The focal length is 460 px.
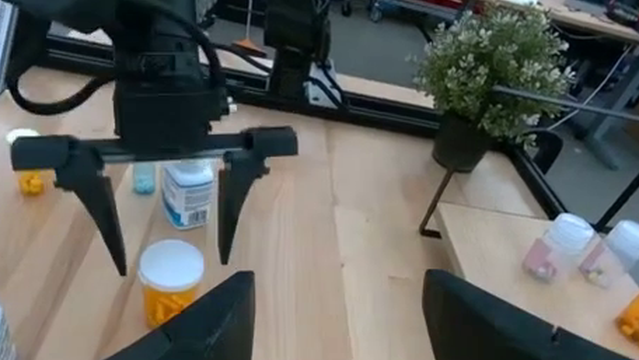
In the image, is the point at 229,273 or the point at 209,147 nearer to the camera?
the point at 209,147

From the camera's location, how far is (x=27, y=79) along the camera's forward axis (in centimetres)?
58.9

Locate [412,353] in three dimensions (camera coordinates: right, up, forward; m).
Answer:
(0.079, -0.149, 0.382)

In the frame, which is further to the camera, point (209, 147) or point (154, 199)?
point (154, 199)

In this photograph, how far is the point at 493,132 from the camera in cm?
55.9

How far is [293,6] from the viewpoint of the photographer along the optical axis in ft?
1.935

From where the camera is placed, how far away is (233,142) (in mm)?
319

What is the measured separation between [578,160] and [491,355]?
3.196 meters

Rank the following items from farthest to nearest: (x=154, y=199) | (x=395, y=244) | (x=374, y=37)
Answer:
(x=374, y=37) > (x=395, y=244) > (x=154, y=199)

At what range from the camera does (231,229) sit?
324 millimetres

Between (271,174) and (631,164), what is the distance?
10.160 ft

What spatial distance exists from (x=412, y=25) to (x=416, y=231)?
3.992 metres

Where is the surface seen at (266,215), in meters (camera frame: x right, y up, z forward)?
(-0.057, -0.038, 0.483)

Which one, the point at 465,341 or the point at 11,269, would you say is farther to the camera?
the point at 11,269

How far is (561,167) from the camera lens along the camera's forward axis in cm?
272.4

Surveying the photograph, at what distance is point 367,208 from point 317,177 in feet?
0.246

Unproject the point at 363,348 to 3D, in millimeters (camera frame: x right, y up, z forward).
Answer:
(37, -142, 375)

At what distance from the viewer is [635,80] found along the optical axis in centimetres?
290.6

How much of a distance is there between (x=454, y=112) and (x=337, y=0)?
148.10 inches

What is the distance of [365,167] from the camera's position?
0.609m

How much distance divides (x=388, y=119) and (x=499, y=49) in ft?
0.675

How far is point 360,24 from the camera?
3922 millimetres

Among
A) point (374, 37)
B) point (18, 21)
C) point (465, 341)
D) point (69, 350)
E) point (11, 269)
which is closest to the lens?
point (465, 341)
